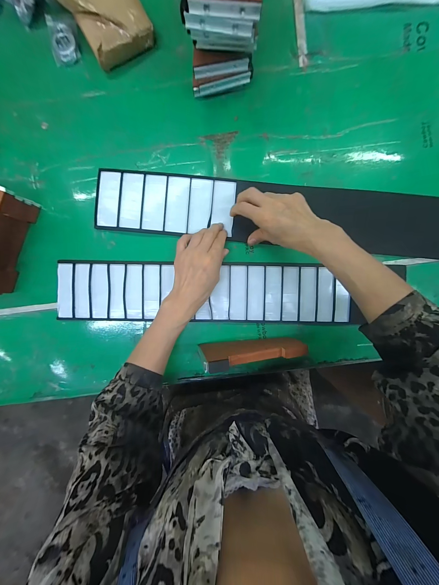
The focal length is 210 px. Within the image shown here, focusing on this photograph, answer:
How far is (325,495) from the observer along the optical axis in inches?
7.45

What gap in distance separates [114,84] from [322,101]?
339mm

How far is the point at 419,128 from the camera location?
34.5 centimetres

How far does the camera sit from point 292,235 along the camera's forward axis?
27.5 centimetres

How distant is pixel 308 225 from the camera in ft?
0.880

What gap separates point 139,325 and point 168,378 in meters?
0.101

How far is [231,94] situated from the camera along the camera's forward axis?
13.69 inches

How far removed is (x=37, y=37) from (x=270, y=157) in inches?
16.84

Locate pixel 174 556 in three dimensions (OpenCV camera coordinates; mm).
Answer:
(-31, 184, 150)

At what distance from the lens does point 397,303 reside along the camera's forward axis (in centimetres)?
22.8

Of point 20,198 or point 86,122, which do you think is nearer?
point 20,198

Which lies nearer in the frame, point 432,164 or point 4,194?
point 4,194

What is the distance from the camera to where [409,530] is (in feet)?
0.487

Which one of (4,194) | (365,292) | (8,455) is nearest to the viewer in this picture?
(365,292)

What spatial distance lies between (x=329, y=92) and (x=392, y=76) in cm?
9.7

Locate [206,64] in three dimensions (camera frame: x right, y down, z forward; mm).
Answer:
(-18, -324, 304)

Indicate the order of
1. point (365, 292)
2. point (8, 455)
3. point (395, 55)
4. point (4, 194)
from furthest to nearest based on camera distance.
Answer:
point (8, 455) → point (395, 55) → point (4, 194) → point (365, 292)

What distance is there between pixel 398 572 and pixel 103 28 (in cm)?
65.3

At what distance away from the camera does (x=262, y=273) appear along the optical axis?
0.350 m

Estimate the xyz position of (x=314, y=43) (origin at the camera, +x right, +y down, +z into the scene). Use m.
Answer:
(0.152, -0.400, 0.344)

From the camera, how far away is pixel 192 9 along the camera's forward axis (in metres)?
0.236

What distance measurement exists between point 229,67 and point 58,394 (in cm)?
57.3

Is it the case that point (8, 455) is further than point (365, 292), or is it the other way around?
point (8, 455)
